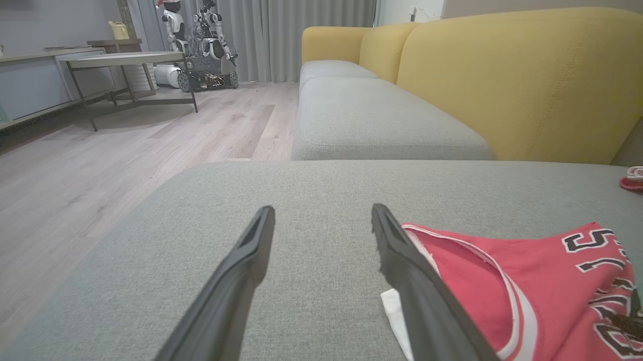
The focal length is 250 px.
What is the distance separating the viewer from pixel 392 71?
1.626m

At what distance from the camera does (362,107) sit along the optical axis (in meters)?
0.849

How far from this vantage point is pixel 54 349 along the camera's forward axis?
0.599ft

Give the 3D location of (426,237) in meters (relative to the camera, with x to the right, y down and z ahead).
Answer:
(0.103, 0.046, 0.241)

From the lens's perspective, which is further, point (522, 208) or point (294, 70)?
point (294, 70)

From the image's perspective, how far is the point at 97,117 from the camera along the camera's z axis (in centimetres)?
192.5

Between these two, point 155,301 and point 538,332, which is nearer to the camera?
point 538,332

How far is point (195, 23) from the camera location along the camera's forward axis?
2844 millimetres

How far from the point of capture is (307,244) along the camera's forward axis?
269 mm

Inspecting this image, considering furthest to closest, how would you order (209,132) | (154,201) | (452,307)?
(209,132) → (154,201) → (452,307)

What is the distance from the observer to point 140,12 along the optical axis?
9.545 ft

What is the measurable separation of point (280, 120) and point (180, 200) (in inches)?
66.27

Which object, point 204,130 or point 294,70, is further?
point 294,70

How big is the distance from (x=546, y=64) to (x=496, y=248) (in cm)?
61.9

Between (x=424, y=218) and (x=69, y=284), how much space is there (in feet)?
1.311

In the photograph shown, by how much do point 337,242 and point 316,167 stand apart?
0.210 metres

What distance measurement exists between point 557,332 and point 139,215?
1.492ft

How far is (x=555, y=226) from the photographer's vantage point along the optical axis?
0.960 feet

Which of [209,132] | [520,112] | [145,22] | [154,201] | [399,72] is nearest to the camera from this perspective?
[154,201]

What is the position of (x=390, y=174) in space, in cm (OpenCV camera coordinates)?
(11.5, -2.8, 41.1)

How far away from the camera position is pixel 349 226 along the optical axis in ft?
0.959

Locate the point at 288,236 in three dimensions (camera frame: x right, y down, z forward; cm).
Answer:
(-3.8, 5.2, 28.0)

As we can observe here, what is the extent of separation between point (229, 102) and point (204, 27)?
1.222m
